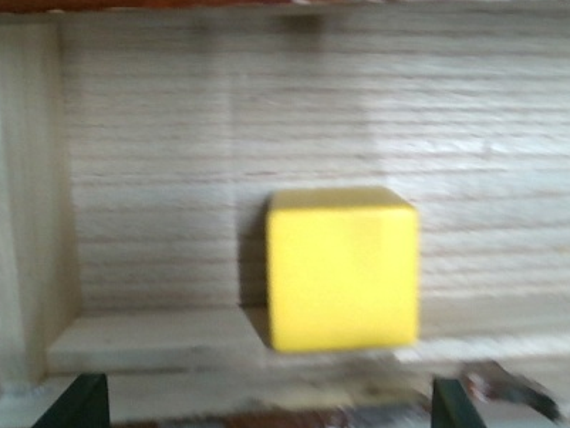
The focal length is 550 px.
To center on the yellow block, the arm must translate right.
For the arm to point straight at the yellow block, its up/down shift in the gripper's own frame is 1.3 in up.
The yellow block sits 7.0 in from the camera.
